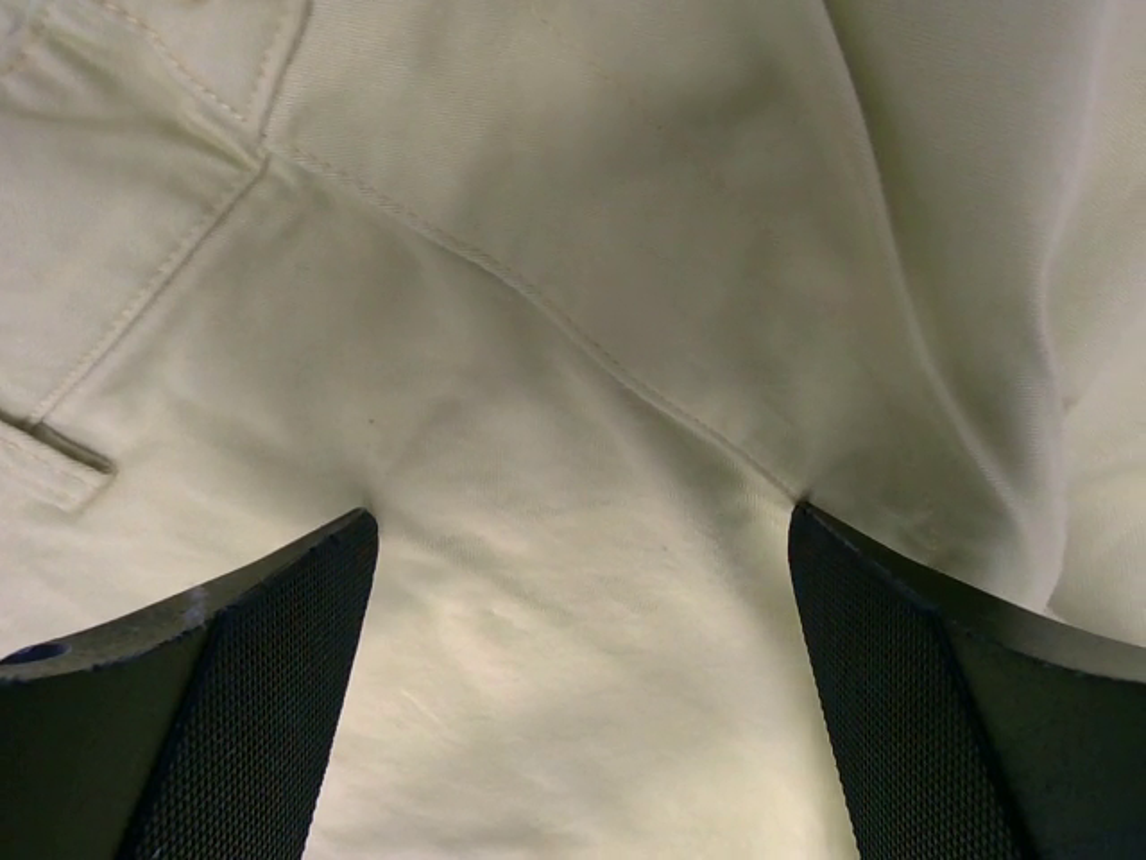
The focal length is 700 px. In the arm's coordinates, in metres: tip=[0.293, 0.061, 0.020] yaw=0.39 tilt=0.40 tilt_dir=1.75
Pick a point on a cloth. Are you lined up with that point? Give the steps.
Cloth: at (573, 359)
Where the gripper would land: (574, 518)
Error right in the image ≈ 0.001 m
Error up in the image ≈ 0.036 m
Image right, in the arm's axes = (cos(yaw), sin(yaw)) = (cos(0.39), sin(0.39)) = (0.925, 0.380)
Image up, in the arm's axes = (-sin(yaw), cos(yaw)) = (-0.380, 0.925)
Move = error right × image right + error up × image up = 0.001 × (0.925, 0.380) + 0.036 × (-0.380, 0.925) = (-0.013, 0.034) m
New position = tip + move = (0.293, 0.061) + (-0.013, 0.034) = (0.280, 0.095) m
Distance to move = √((-0.013)² + 0.034²) = 0.036 m
Lined up (within 0.02 m)? 0.036 ≥ 0.02, so no
